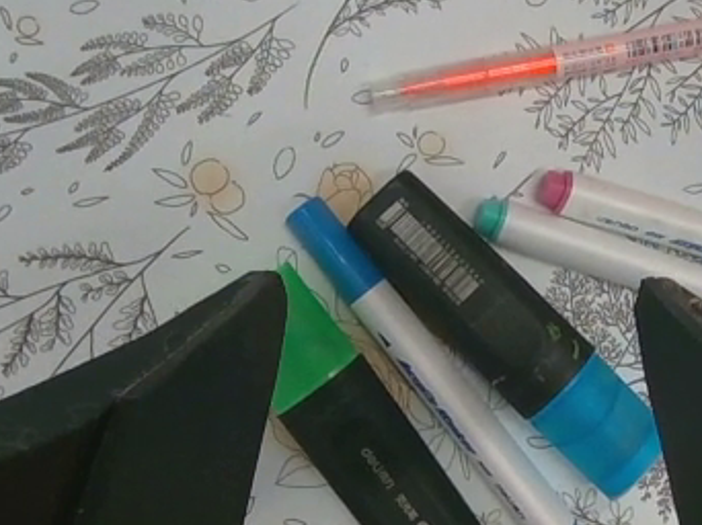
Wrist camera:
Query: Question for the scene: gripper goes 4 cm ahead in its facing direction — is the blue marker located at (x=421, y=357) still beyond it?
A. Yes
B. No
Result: B
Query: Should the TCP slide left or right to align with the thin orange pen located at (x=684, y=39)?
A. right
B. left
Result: A
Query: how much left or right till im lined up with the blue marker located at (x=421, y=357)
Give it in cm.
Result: Left 1.1 cm
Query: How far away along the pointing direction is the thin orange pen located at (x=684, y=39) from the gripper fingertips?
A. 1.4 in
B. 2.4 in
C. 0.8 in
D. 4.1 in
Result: D
